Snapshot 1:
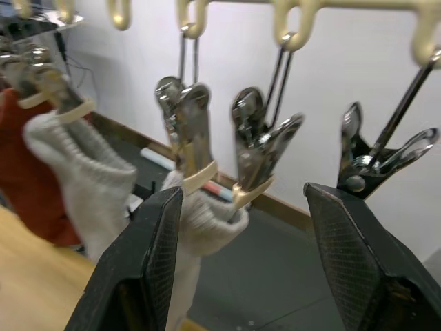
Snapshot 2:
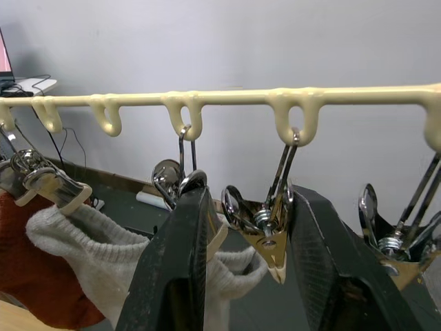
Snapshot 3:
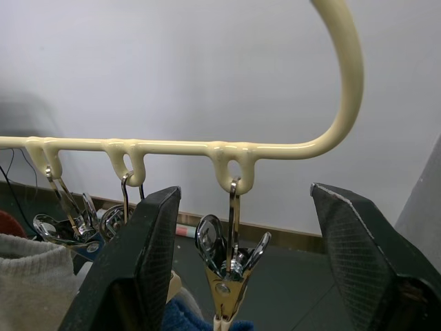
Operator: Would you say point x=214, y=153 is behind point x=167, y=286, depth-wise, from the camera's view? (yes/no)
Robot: yes
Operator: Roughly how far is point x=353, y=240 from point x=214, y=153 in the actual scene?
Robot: 6.8 centimeters or so.
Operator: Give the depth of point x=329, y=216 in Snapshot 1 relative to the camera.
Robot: 8.4 centimeters.
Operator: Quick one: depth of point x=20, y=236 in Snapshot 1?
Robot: Estimated at 33.1 centimeters.
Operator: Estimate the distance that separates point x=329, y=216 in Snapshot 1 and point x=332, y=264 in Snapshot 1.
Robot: About 1.4 centimeters apart.
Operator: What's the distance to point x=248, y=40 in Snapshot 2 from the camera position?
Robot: 77.0 centimeters, roughly.
